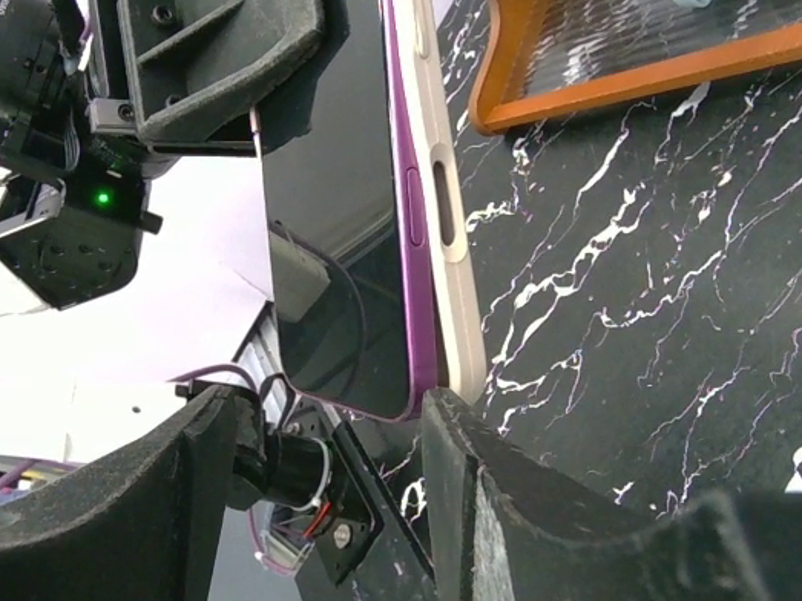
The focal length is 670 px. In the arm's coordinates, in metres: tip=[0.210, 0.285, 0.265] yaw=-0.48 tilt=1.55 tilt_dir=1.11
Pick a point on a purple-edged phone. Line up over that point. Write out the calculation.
Purple-edged phone: at (344, 209)
Spot straight below the gripper: (386, 423)
Error right in the image ≈ 0.016 m, after correcting for the viewing angle (in raw pixels, the point is left of the landing spot)
Error up in the image ≈ 0.045 m
Image right, in the arm's axes = (cos(yaw), sin(yaw)) = (cos(-0.48), sin(-0.48)) = (0.887, -0.462)
Image up, in the arm's axes = (-sin(yaw), cos(yaw)) = (0.462, 0.887)
Move = error right × image right + error up × image up = 0.016 × (0.887, -0.462) + 0.045 × (0.462, 0.887) = (0.035, 0.033) m
Goal = tip + move = (0.210, 0.285) + (0.035, 0.033) = (0.245, 0.318) m
Distance to move = √(0.035² + 0.033²) = 0.048 m
Lined up to begin with (within 0.02 m)? 0.048 ≥ 0.02, so no
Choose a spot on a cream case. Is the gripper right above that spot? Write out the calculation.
Cream case: at (445, 193)
Spot straight below the gripper: (386, 423)
Error right in the image ≈ 0.040 m
Error up in the image ≈ 0.036 m
Image right, in the arm's axes = (cos(yaw), sin(yaw)) = (cos(-0.48), sin(-0.48)) = (0.887, -0.462)
Image up, in the arm's axes = (-sin(yaw), cos(yaw)) = (0.462, 0.887)
Move = error right × image right + error up × image up = 0.040 × (0.887, -0.462) + 0.036 × (0.462, 0.887) = (0.052, 0.013) m
Goal = tip + move = (0.210, 0.285) + (0.052, 0.013) = (0.262, 0.298) m
Distance to move = √(0.052² + 0.013²) = 0.054 m
Lined up (within 0.02 m)? 0.054 ≥ 0.02, so no
